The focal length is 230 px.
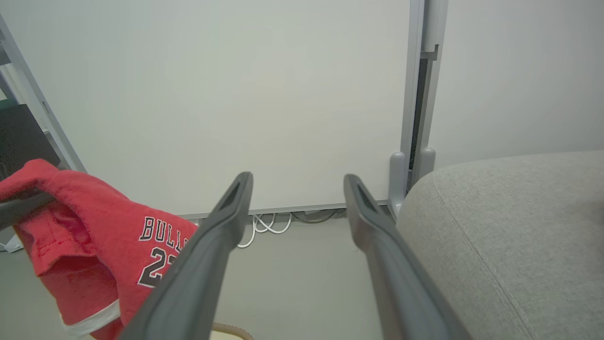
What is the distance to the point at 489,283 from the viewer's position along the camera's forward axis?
206 millimetres

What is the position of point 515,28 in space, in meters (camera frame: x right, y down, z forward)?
(0.467, -0.304, 0.470)

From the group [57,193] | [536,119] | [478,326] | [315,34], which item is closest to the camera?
[57,193]

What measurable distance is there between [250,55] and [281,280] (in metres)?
0.564

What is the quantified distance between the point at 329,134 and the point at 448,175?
0.317 m

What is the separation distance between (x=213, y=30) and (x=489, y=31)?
0.603 metres

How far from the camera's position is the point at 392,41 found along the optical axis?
0.497 meters

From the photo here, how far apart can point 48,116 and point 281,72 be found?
67.3 cm

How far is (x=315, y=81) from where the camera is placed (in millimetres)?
546

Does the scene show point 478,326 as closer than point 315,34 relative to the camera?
Yes

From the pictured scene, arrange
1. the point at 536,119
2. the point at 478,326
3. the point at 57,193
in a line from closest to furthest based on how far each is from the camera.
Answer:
the point at 57,193 → the point at 478,326 → the point at 536,119

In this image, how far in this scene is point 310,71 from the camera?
53.5 cm

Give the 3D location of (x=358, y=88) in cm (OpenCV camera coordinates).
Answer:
(13.9, -19.2, 54.9)

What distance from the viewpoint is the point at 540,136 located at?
0.588m

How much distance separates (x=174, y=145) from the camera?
2.119ft

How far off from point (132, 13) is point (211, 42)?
0.602ft

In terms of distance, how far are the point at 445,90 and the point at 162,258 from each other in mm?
647

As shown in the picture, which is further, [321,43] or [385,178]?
[385,178]

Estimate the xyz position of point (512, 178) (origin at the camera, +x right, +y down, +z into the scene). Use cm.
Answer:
(27.8, 1.4, 29.1)

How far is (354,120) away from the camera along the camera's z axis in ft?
1.932

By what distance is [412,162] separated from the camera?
2.166ft

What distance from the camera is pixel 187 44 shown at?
51.8 cm

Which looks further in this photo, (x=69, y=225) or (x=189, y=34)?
(x=189, y=34)
